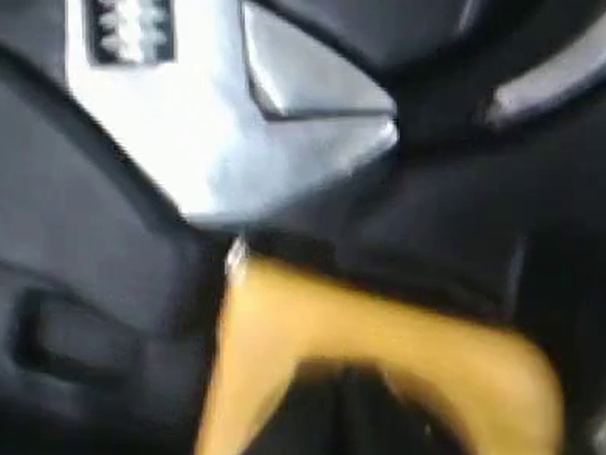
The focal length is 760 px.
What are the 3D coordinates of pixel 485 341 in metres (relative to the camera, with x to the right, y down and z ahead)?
(0.027, 0.017, 0.112)

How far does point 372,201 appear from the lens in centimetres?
11.7

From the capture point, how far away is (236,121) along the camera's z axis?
0.384 feet

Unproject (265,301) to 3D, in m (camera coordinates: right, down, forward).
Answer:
(-0.006, 0.011, 0.118)

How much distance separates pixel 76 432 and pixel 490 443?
0.231ft

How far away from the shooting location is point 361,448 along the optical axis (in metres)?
0.089

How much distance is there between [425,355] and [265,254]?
1.16 inches

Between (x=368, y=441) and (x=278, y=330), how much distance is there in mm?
31

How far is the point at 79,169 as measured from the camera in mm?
125

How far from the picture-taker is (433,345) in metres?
0.113

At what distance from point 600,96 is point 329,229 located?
4.4 centimetres

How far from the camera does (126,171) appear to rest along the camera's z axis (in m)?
0.123

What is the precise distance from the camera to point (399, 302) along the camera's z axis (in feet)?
0.383

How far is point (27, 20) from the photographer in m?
0.121

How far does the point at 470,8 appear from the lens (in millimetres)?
111

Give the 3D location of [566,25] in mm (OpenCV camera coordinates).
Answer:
(38, -30, 112)

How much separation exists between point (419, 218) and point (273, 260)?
0.078 feet

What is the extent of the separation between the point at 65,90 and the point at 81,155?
0.034 ft
